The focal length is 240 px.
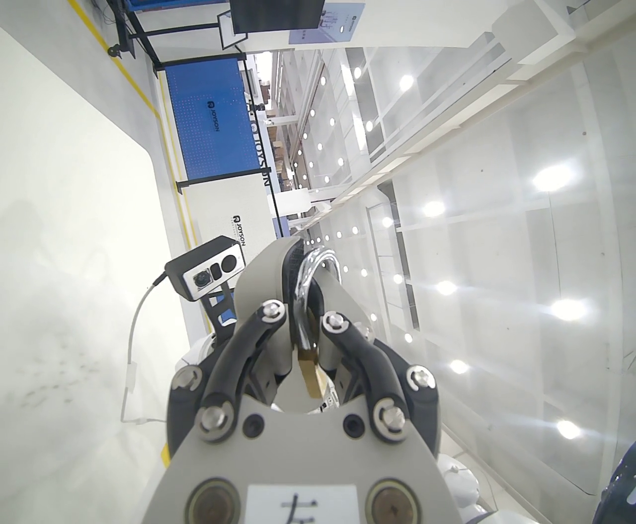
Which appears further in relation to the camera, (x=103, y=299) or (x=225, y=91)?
(x=225, y=91)

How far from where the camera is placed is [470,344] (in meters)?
6.032

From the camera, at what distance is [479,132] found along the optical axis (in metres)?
4.451

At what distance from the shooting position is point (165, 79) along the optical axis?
8.984ft

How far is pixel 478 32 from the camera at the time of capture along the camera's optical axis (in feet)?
9.889

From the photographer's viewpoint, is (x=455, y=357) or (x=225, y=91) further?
(x=455, y=357)

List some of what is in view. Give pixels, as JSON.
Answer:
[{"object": "lock", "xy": [318, 265]}]

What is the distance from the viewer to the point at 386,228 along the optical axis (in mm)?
7482

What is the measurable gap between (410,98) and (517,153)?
102.91 inches

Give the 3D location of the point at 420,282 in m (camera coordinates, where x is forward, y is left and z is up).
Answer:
(6.926, -3.275, -0.587)

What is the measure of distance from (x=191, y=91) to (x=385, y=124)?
4975mm

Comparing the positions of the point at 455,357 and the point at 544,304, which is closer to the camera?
the point at 544,304

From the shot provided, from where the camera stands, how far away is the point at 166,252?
0.574 m

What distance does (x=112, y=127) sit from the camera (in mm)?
405

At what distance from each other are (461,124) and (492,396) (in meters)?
6.650

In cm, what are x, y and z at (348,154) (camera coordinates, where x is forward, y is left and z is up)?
(730.4, -122.0, 334.0)

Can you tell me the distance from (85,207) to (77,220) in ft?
0.097

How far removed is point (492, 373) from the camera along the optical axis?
5708 millimetres
